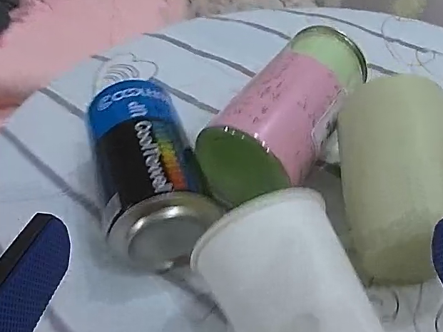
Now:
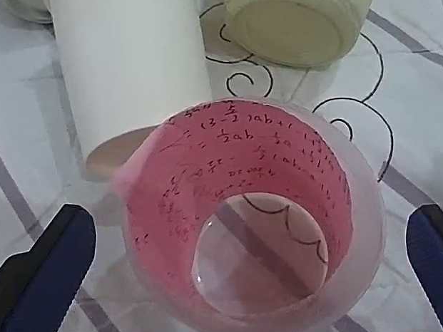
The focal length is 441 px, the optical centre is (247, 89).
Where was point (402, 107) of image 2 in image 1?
out of view
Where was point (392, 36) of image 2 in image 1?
out of view
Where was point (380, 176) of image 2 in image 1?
out of view
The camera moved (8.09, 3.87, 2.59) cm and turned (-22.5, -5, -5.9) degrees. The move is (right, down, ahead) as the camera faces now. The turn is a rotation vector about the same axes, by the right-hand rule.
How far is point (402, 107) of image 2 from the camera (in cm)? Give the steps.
In image 1: out of view, so can't triangulate
Estimated depth ≈ 19.2 cm
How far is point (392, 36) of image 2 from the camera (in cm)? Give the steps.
In image 1: out of view, so can't triangulate
Estimated depth ≈ 21.5 cm
